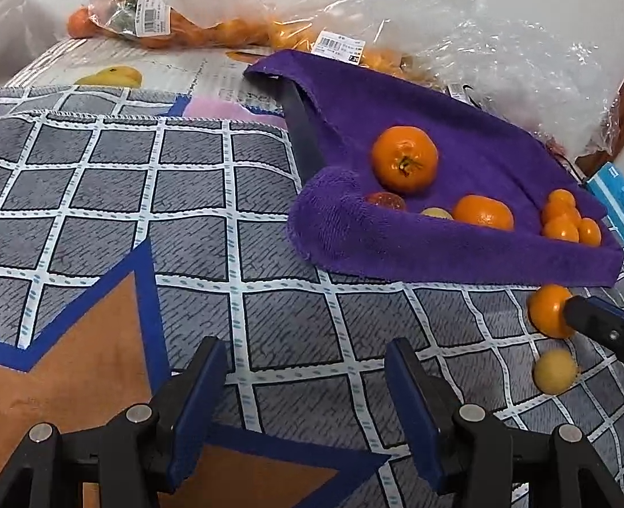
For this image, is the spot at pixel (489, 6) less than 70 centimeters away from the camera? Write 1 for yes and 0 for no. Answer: 1
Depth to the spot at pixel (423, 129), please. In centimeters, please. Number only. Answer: 31.7
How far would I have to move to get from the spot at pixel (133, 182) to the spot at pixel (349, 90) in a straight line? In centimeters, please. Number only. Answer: 21.0
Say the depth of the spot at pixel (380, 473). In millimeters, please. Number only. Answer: 104
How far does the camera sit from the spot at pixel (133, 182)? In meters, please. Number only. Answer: 0.161
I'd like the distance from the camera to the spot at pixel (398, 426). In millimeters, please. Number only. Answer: 120
